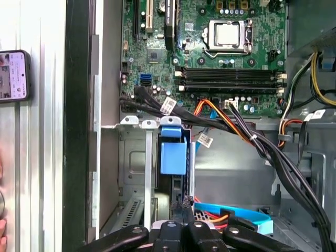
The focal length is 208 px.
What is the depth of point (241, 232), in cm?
10.7
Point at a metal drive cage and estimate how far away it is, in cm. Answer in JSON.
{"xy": [134, 173], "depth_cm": 32.8}
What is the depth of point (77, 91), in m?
0.156
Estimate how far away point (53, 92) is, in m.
0.332
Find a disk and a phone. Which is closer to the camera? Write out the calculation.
Disk: at (173, 155), depth ≈ 17.2 cm
Phone: at (13, 73), depth ≈ 32.1 cm
Compare the depths: 17.2 < 32.1
Answer: disk
